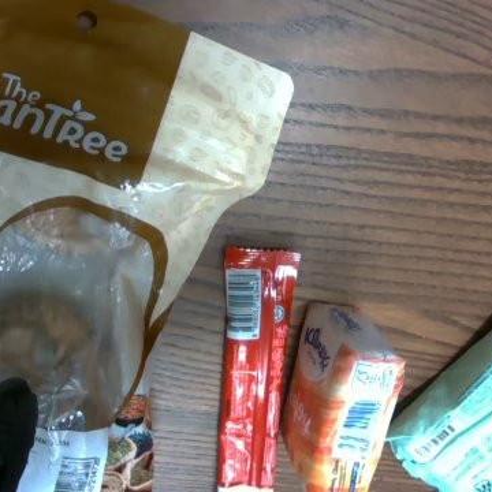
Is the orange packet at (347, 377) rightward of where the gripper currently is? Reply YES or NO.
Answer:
YES.
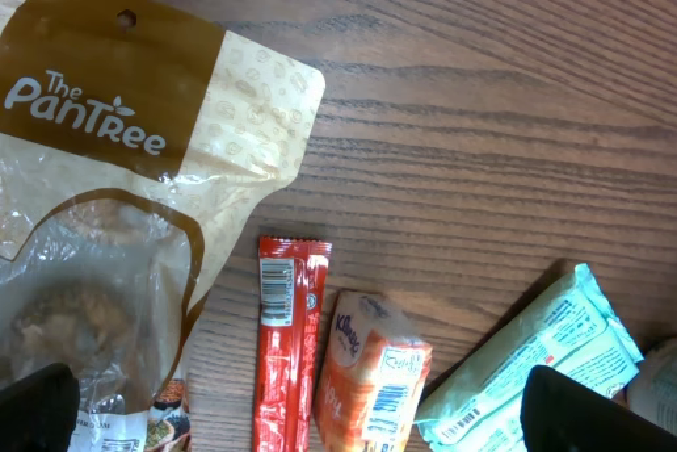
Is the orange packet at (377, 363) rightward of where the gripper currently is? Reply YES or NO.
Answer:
YES.
